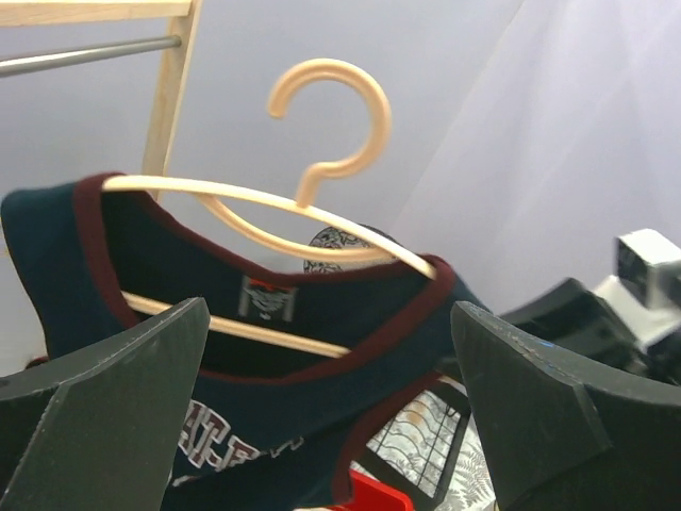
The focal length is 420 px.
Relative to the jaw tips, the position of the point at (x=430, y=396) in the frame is lower.
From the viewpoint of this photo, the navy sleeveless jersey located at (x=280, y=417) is 34.0 cm away.
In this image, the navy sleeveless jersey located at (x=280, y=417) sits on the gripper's left.
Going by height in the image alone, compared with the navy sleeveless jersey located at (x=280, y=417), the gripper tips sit higher.
